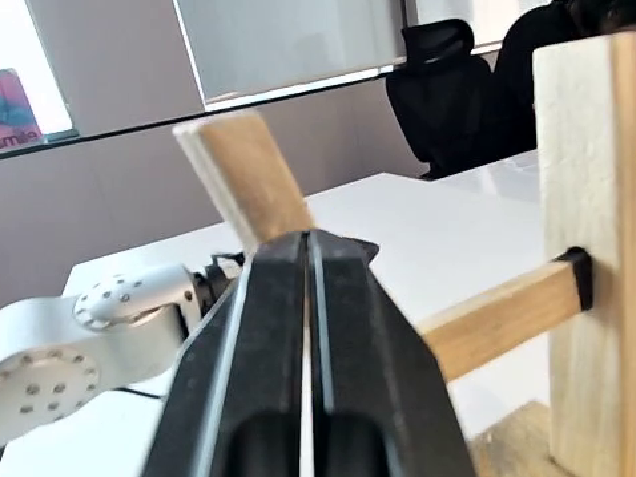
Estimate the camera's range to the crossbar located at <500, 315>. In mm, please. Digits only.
165

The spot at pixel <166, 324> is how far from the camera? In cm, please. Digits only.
23.7

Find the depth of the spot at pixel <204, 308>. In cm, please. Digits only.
25.9

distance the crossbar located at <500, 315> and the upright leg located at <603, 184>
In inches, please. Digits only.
2.6

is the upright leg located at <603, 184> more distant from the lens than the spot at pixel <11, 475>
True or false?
false

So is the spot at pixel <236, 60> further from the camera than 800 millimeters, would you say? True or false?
true

